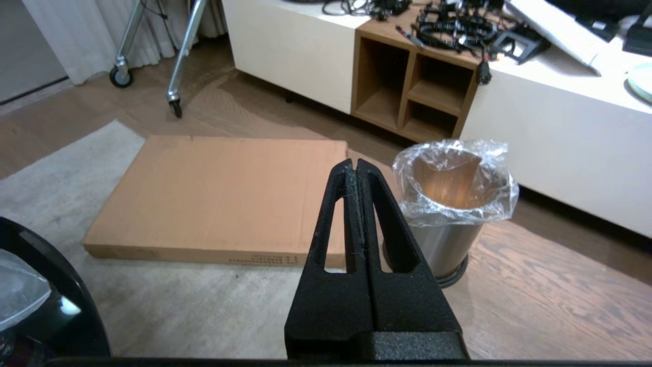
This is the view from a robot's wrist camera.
depth at the spot at pixel <321, 68>:
45.5 in
depth at the spot at pixel <56, 72>:
65.7 in
depth at the spot at pixel <171, 161>:
42.7 in
depth at the spot at pixel <609, 94>:
27.7 in
depth at the spot at pixel <190, 98>:
60.6 in
